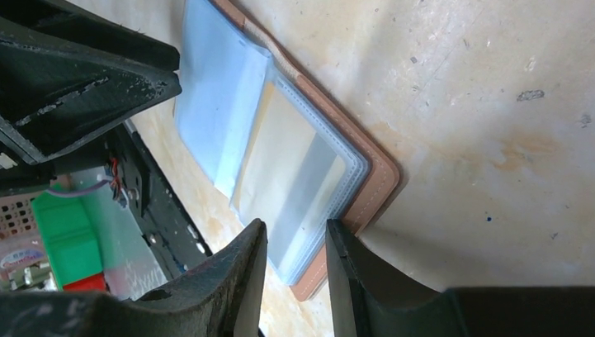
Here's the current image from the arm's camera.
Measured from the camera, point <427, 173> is 11.5 cm away.
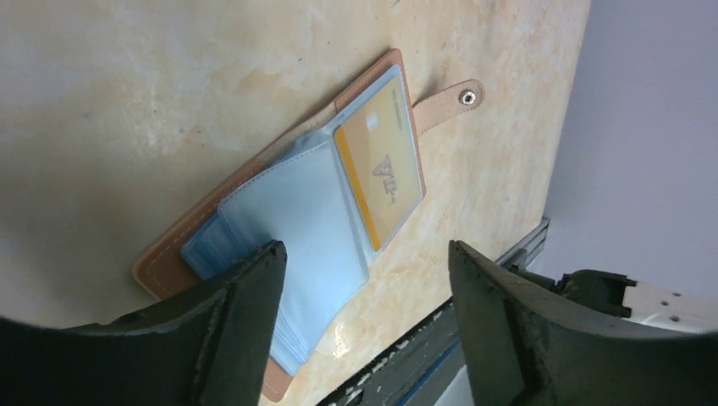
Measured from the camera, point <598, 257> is 73.1 cm away.
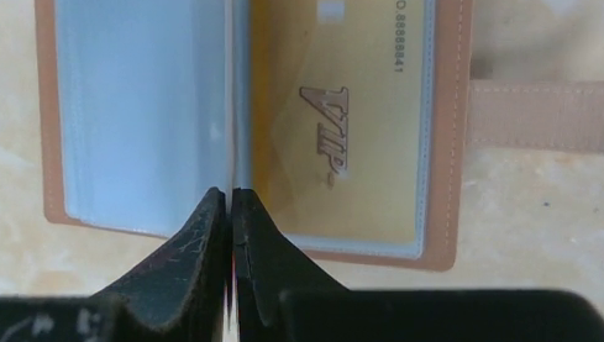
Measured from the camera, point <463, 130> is 17.2 cm away.
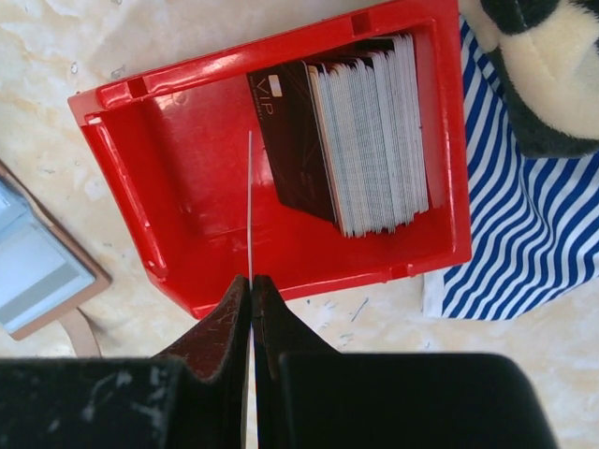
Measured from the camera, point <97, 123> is 18.2 cm away.
